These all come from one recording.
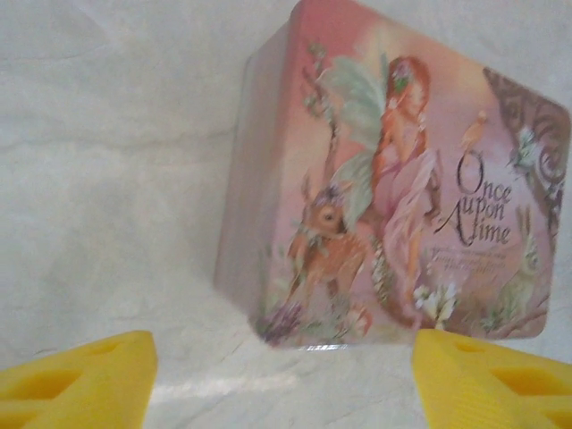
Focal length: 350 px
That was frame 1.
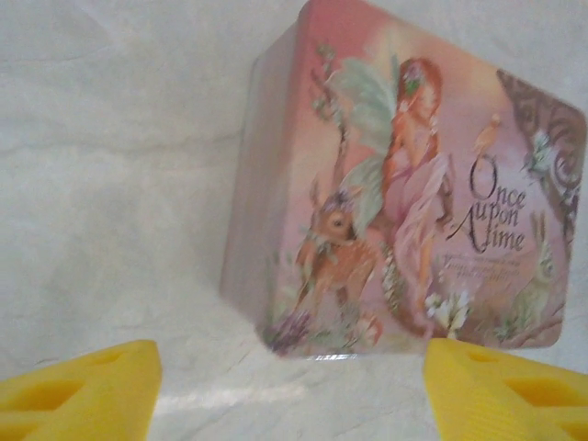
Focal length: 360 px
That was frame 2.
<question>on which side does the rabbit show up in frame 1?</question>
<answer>right</answer>
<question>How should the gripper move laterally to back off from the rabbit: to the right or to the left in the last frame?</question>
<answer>left</answer>
